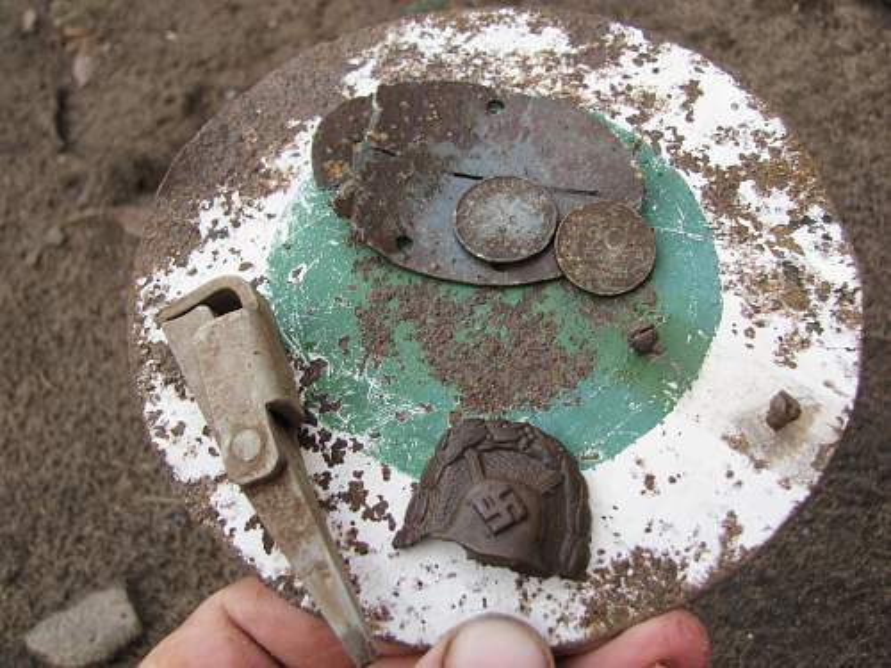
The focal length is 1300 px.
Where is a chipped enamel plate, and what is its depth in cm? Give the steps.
Pixel: (645, 421)
Edges: (138, 282), (854, 367)
Span in pixels = sqrt((854 - 138)^2 + (367 - 282)^2) = 721 px
True span: about 15.6 cm
Distance = focal length * true span / span in pixels = 1300 * 15.6 / 721 = 28.1 cm
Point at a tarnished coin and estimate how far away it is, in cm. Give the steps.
Pixel: (604, 248)
Edges: (556, 236), (654, 260)
Span in pixels = sqrt((654 - 556)^2 + (260 - 236)^2) = 101 px
True span: about 2.2 cm
Distance = focal length * true span / span in pixels = 1300 * 2.2 / 101 = 28.3 cm
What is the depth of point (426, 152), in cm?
29.4
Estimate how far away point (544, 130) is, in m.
0.294
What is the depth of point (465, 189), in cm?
28.9
